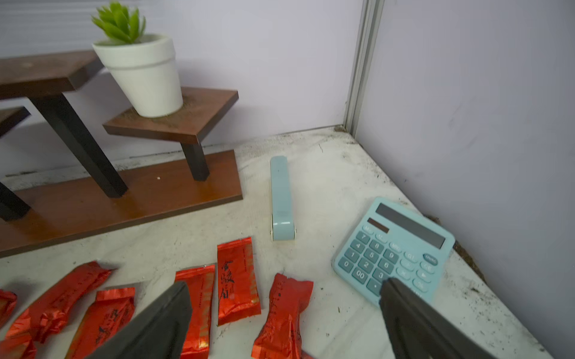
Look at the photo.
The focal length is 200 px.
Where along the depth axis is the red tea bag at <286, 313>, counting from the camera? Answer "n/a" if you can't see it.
22.9 centimetres
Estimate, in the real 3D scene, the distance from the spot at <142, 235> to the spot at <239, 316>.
22.2 centimetres
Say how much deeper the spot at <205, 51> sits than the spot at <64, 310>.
17.8 centimetres
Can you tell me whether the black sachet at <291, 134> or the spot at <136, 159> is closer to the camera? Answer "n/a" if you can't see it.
n/a
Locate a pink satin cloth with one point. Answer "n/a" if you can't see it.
n/a
